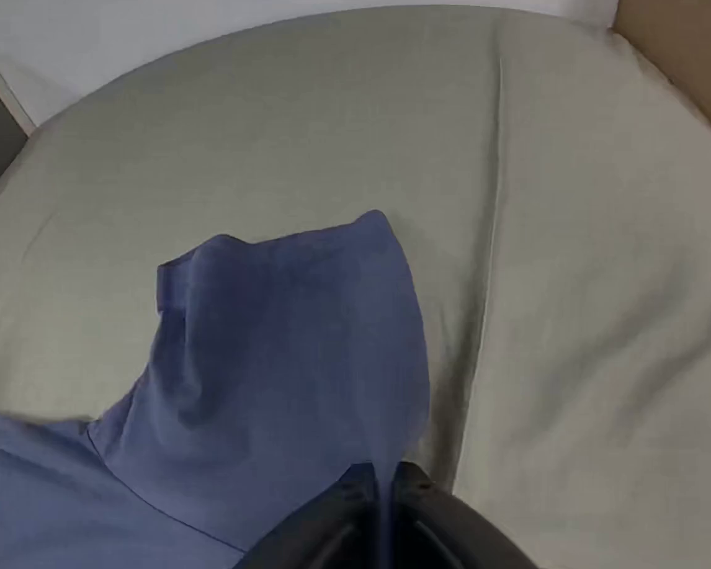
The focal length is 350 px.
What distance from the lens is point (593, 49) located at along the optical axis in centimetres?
38.7

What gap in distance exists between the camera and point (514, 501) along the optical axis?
0.13m

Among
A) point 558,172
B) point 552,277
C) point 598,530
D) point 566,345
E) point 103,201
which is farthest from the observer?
point 103,201

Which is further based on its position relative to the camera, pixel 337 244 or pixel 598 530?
pixel 337 244

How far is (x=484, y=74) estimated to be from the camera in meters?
0.33

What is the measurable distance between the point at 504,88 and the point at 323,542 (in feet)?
1.28

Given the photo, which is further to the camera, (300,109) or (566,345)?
(300,109)

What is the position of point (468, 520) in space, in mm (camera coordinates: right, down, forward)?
(25, 54, 66)

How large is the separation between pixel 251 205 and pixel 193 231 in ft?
0.16

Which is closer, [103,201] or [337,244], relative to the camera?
[337,244]

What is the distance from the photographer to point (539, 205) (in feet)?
0.70

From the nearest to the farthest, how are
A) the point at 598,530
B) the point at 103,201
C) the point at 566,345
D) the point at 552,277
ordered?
the point at 598,530, the point at 566,345, the point at 552,277, the point at 103,201

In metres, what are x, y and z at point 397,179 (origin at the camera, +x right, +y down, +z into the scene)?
(0.029, -0.075, 0.243)

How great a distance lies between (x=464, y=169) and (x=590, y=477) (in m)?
0.21

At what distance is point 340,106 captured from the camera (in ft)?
1.03

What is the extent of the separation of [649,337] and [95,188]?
52.0cm

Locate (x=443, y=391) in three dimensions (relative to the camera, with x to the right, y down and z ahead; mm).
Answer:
(42, 51, 158)

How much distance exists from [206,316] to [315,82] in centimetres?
30.1

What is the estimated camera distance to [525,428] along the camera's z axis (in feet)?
0.47

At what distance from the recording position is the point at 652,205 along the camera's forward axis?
206mm

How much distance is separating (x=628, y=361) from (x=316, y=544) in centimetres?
18.1

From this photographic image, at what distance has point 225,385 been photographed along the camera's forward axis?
0.17m

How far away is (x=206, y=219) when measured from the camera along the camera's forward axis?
253mm
